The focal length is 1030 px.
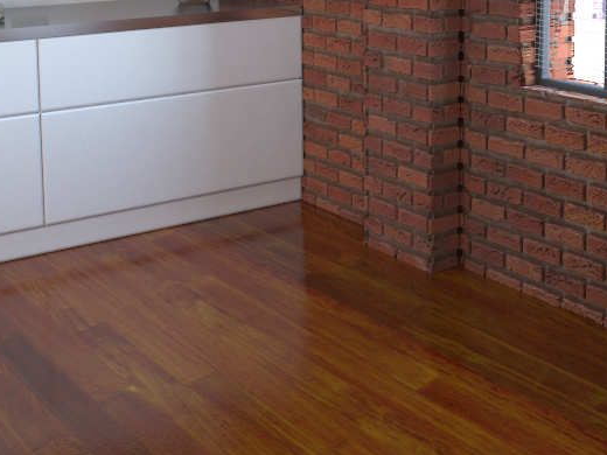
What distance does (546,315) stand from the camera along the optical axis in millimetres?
3380

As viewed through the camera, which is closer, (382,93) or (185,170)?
(382,93)

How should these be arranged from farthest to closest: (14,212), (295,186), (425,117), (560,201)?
(295,186) > (14,212) > (425,117) > (560,201)

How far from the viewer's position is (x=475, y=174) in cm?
365

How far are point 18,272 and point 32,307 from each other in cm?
35

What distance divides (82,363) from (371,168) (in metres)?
1.34

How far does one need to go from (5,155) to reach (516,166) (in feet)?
5.98

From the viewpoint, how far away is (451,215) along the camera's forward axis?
3729mm

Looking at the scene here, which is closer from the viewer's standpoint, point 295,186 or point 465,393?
point 465,393

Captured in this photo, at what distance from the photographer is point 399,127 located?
3715 millimetres

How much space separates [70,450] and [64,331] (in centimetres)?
71

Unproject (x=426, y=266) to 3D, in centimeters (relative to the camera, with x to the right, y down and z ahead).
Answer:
(44, 13, 376)

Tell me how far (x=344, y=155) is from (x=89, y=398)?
1720 millimetres

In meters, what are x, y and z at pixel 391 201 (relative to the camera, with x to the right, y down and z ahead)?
(0.33, -0.10, 3.86)

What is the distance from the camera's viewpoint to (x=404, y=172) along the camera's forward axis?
12.3 ft

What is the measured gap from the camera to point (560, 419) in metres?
2.77

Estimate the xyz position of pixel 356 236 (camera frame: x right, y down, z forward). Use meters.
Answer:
(0.21, 0.03, 4.13)

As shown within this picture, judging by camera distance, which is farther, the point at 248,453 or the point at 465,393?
the point at 465,393

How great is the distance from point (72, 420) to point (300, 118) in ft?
6.59

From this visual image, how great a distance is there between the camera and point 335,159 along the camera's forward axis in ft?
14.2

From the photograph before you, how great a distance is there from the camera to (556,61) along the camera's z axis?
346 centimetres

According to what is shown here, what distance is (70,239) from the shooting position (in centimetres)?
402

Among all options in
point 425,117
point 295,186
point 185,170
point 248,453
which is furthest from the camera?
point 295,186
